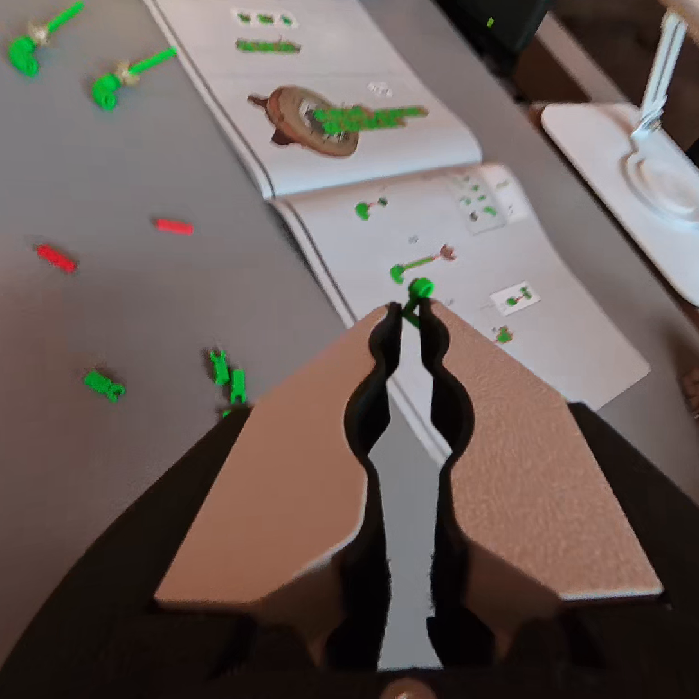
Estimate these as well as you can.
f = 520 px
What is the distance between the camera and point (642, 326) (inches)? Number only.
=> 13.2
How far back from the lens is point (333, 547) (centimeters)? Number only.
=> 7.1
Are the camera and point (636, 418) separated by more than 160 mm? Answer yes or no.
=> yes
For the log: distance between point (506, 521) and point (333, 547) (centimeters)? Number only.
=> 2.4
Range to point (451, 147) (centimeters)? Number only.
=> 36.3
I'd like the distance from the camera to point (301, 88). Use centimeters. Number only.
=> 35.6
